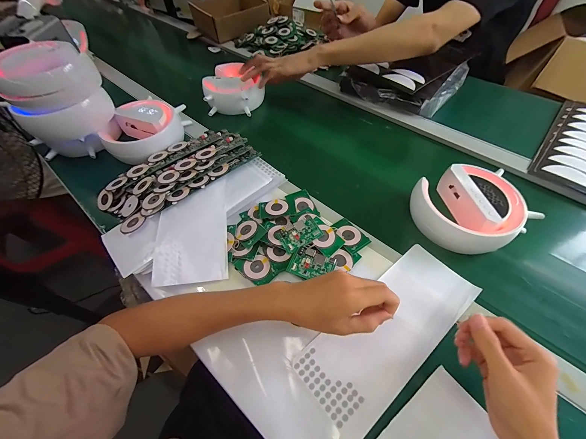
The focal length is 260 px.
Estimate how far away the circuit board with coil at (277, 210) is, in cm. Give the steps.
Endpoints: (259, 212), (294, 206)
True size ≈ 6.1 cm
Size in pixels = sqrt((294 - 259)^2 + (212 - 206)^2) = 36 px
Depth = focal length * true size / size in pixels = 260 * 6.1 / 36 = 44.1 cm
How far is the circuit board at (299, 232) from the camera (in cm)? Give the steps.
Endpoints: (282, 245), (317, 223)
True size ≈ 6.4 cm
Size in pixels = sqrt((317 - 282)^2 + (245 - 223)^2) = 41 px
Depth = focal length * true size / size in pixels = 260 * 6.4 / 41 = 40.6 cm
